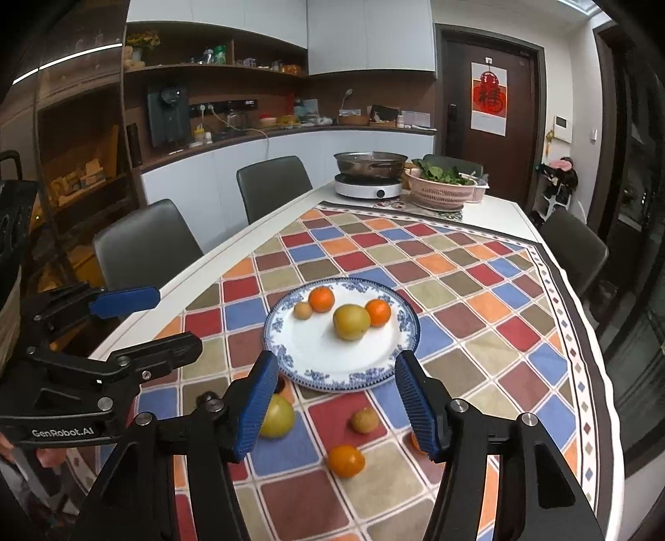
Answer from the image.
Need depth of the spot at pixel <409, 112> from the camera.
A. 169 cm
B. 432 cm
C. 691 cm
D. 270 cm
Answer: A. 169 cm
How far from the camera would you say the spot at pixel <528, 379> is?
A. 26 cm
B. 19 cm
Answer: A. 26 cm
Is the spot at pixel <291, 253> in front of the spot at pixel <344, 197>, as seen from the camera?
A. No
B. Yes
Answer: B. Yes
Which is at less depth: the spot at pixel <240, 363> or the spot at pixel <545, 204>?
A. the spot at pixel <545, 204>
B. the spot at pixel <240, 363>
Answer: B. the spot at pixel <240, 363>
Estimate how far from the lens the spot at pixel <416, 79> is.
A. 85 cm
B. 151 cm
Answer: B. 151 cm
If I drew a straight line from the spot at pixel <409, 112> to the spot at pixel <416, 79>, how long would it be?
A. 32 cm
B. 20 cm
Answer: A. 32 cm
